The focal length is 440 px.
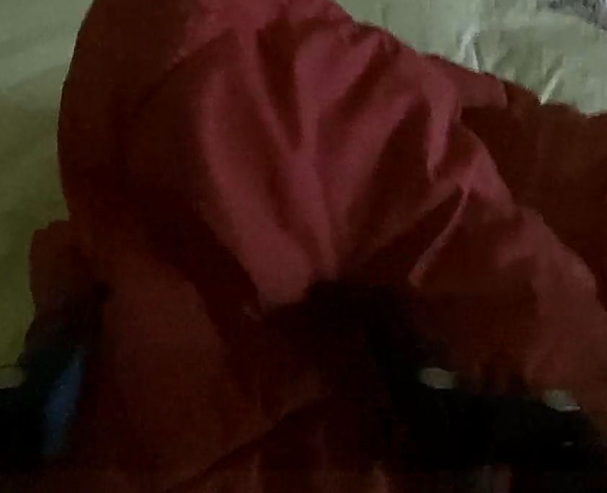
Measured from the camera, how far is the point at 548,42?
42.5 centimetres

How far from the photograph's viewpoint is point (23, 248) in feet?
0.61

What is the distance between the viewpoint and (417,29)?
1.171ft

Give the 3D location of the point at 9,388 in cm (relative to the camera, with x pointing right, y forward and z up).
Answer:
(-5.2, 6.6, -2.8)

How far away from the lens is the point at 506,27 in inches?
16.47

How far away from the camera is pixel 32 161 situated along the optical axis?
0.21 m

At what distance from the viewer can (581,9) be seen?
18.12 inches

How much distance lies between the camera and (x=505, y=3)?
1.395ft

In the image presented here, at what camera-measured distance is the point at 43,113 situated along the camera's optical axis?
8.82 inches

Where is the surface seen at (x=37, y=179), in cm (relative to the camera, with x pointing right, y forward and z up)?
(-14.0, 20.5, 3.3)

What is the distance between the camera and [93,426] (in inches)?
3.55
